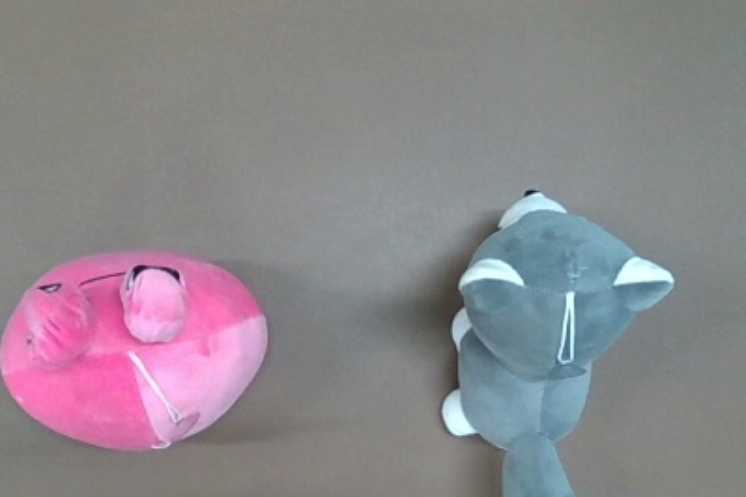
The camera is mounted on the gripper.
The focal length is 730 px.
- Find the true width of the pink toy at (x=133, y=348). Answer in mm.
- It's about 181mm across.
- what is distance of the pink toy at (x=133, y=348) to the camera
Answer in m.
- It's roughly 0.458m from the lens.
